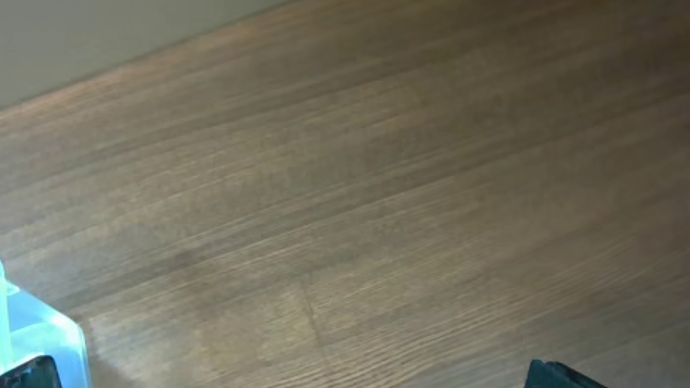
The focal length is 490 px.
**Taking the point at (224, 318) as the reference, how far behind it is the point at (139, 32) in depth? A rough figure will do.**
84 millimeters behind.

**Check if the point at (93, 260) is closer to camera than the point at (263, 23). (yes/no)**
yes

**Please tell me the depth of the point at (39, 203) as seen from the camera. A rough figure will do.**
The camera is 421 millimeters from the point at (39, 203).

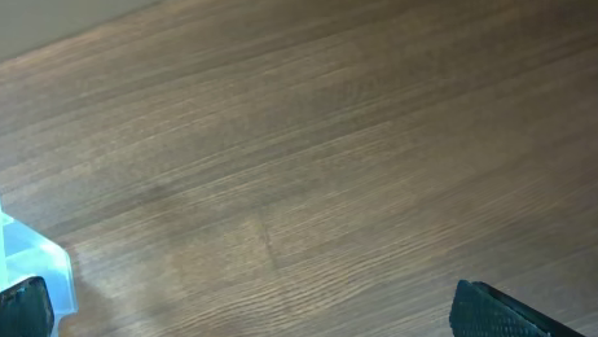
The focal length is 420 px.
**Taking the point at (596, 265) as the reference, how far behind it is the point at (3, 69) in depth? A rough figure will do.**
67 millimeters behind.

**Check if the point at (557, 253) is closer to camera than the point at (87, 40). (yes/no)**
yes

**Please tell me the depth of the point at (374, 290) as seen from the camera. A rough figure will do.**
The camera is 373 millimeters from the point at (374, 290).

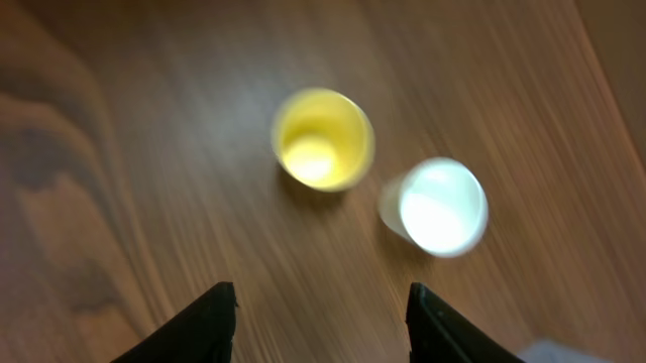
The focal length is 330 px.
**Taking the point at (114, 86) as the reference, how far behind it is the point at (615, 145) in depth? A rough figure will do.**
104 millimeters behind.

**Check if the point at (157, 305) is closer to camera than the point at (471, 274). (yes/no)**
yes

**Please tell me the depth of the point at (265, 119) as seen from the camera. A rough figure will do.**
The camera is 334 millimeters from the point at (265, 119).

